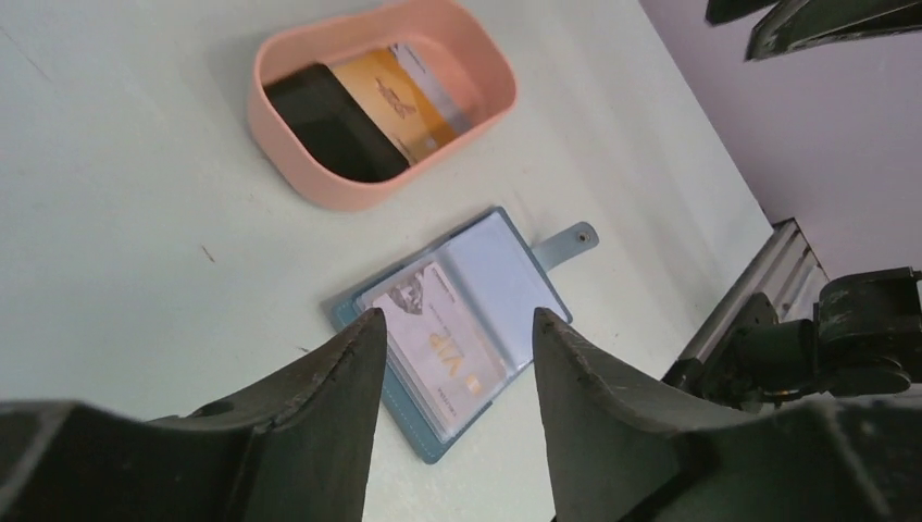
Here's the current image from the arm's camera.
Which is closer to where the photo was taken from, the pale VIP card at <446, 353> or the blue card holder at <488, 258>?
Of the blue card holder at <488, 258> and the pale VIP card at <446, 353>, the one nearer the lens is the pale VIP card.

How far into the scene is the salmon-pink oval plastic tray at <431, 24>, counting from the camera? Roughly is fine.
Measured from the camera, the salmon-pink oval plastic tray at <431, 24> is 14 in away.

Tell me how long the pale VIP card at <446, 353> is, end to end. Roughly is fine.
In the real world, the longest dimension of the pale VIP card at <446, 353> is about 3 in.

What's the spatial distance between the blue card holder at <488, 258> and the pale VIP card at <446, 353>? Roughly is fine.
Taking depth into account, the blue card holder at <488, 258> and the pale VIP card at <446, 353> are 3 in apart.

